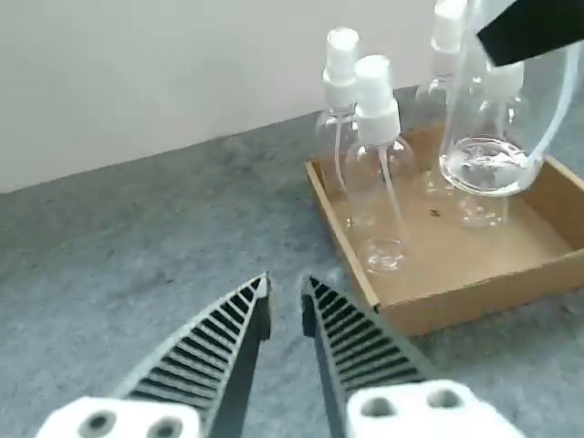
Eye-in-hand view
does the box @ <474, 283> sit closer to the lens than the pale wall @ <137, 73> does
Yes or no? Yes
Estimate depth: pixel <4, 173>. 45.7 centimeters
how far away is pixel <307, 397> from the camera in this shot 22.9 centimeters
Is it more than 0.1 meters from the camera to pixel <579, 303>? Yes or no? Yes
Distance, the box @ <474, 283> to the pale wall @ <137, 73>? 36.5 centimeters
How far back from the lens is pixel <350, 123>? 25.7 centimeters
